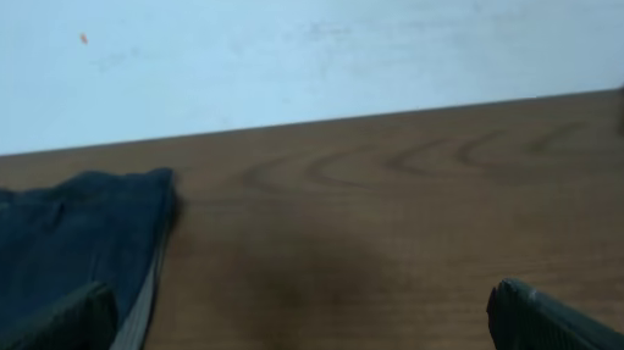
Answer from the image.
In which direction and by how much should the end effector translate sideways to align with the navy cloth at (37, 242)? left 0.274 meters
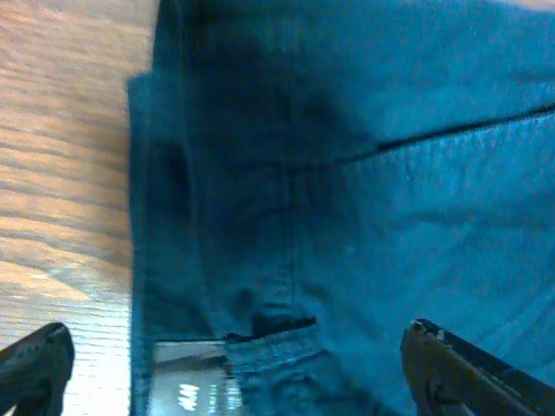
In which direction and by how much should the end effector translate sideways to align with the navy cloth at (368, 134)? right 0.072 meters
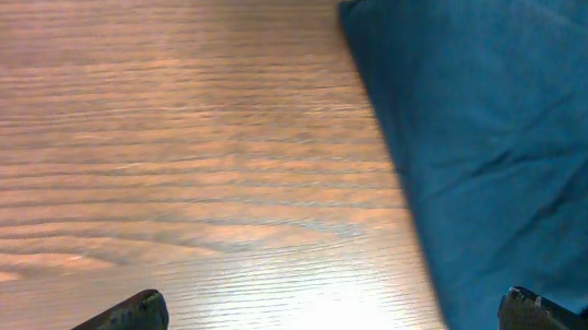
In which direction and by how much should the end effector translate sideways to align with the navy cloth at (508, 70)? right 0.136 meters
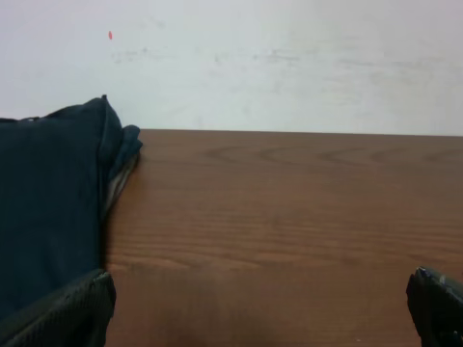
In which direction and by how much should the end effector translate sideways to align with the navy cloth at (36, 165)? left 0.255 meters
